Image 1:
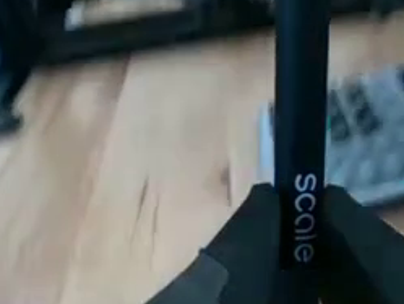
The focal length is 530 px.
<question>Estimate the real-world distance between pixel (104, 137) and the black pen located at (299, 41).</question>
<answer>About 31.5 cm</answer>
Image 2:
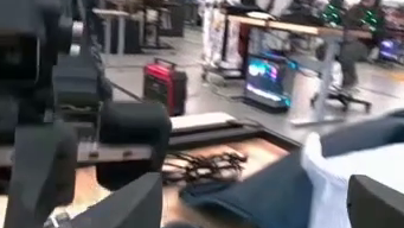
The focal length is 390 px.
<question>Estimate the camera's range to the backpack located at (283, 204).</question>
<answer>About 33.4 cm</answer>
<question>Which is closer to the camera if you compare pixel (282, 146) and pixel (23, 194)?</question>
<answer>Pixel (23, 194)</answer>
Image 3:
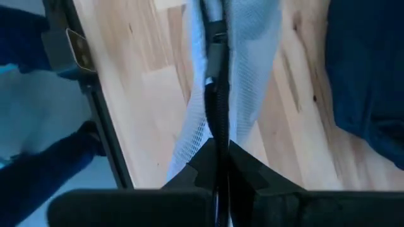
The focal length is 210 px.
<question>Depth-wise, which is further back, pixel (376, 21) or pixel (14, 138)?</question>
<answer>Pixel (14, 138)</answer>
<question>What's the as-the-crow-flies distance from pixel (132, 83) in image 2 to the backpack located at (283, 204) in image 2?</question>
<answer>About 364.4 cm</answer>
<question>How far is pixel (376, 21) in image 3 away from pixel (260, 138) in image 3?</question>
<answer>About 23.3 cm</answer>
